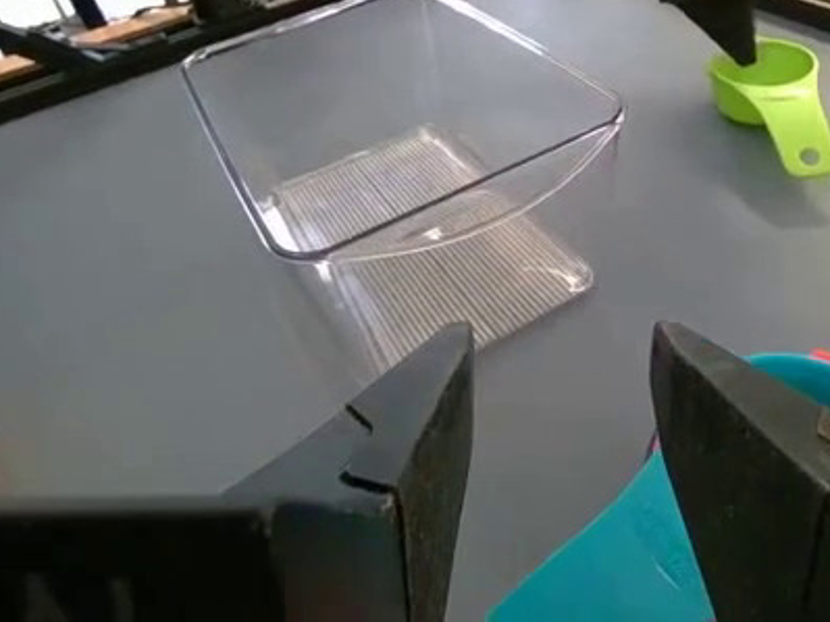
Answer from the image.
Along where the gripper points, the separation between its tips and the light blue cup located at <623, 577> is forty-four millimetres.
To point right at the light blue cup located at <623, 577>, I need to shift eighteen millimetres to the right and ninety millimetres down.
